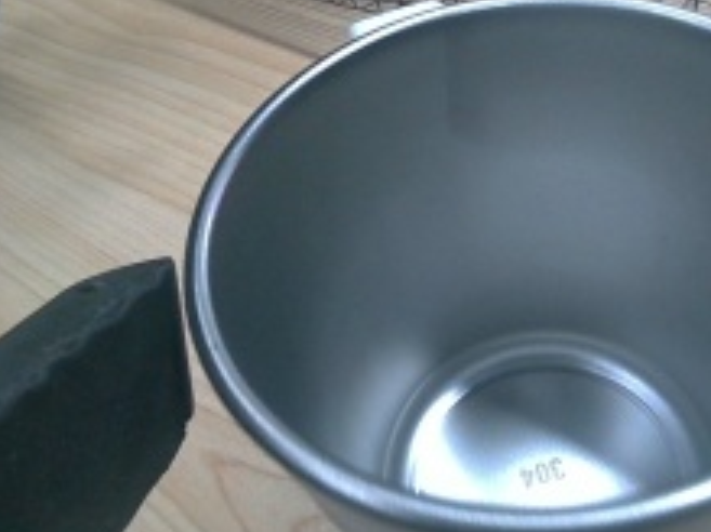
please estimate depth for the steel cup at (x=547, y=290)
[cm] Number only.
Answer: 13.6
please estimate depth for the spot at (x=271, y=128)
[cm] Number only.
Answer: 9.4
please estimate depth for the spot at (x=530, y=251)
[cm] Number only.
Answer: 13.1
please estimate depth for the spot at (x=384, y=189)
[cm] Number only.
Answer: 11.4
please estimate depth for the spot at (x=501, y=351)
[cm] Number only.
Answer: 14.7
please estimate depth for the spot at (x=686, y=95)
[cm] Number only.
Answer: 9.1
